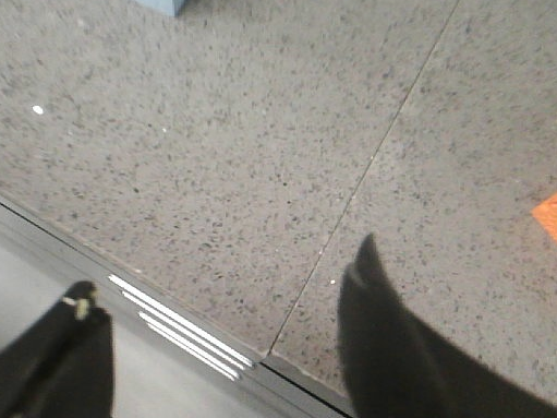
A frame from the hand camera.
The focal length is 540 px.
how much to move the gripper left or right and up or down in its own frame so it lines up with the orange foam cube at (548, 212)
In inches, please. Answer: right by 6.6 in, down by 1.8 in
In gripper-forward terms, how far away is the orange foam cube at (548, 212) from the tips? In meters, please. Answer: 0.154 m
